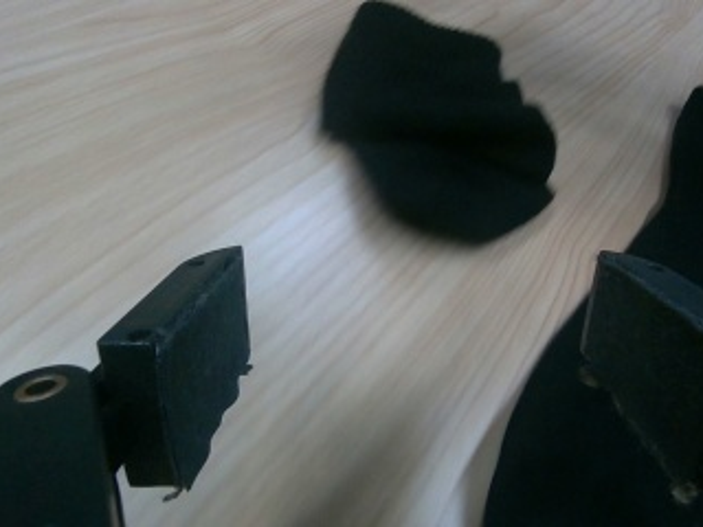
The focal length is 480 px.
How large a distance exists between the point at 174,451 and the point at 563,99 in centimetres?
24.1

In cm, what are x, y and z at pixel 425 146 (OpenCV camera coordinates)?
(3.0, -4.7, 19.0)

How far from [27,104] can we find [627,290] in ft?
0.648

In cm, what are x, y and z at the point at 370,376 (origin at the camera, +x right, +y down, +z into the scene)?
(0.6, 3.3, 14.0)

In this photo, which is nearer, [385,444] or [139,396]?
[139,396]

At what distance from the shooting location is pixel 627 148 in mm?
225

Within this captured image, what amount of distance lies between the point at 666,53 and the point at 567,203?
7.01 inches

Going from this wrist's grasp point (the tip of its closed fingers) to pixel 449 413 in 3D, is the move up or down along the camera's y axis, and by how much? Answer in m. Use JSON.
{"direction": "down", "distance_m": 0.036}

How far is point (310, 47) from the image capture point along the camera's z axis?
22.3 centimetres

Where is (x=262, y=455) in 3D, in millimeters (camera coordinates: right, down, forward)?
(-23, 49, 123)

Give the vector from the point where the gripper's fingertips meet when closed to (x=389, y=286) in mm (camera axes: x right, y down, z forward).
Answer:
(-2, 0, 45)

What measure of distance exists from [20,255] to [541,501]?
0.163m

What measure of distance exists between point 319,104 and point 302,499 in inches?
5.92

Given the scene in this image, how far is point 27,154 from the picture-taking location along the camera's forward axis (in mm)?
162

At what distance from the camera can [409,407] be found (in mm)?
137

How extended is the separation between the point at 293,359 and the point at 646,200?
0.567 feet

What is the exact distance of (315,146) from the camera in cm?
18.8

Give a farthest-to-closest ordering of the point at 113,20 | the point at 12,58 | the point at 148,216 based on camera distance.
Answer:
the point at 113,20, the point at 12,58, the point at 148,216

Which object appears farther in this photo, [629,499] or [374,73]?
[374,73]

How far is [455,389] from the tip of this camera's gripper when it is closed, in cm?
4.5

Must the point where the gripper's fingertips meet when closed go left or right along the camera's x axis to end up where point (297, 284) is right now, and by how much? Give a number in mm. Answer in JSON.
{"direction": "left", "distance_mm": 32}

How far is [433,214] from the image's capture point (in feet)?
0.581

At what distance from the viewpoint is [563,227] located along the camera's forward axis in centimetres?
18.8

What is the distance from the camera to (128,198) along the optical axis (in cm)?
15.9

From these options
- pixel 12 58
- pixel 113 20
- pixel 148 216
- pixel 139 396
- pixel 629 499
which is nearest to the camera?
pixel 139 396

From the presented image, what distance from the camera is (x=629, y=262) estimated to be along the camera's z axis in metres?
0.089

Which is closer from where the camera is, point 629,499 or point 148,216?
point 629,499
